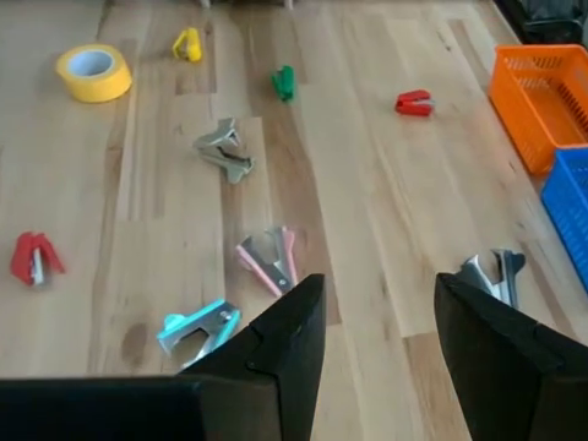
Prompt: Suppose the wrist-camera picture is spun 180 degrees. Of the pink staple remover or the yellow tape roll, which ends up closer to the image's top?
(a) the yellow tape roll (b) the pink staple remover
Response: b

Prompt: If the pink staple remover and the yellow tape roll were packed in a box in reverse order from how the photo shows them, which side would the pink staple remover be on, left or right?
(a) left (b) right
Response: a

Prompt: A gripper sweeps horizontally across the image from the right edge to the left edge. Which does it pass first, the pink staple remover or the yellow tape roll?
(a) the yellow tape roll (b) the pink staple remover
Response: b

